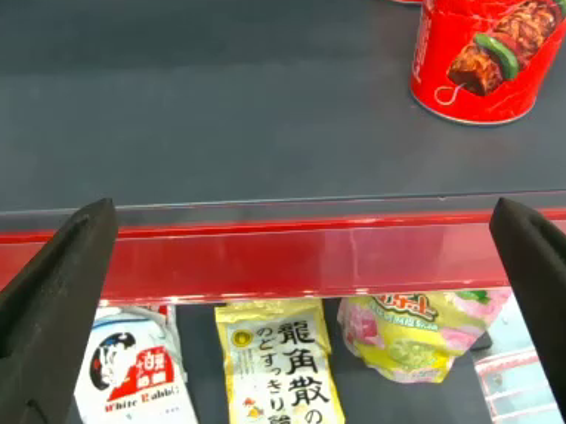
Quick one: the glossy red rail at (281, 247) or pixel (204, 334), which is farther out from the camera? Pixel (204, 334).
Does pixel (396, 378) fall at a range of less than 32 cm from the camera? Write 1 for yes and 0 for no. 0
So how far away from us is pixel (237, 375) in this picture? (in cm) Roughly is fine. 53 cm.
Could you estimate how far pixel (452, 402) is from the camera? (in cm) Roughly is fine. 54 cm.
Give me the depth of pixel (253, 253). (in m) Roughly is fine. 0.22 m.
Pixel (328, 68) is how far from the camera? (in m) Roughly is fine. 0.29 m.
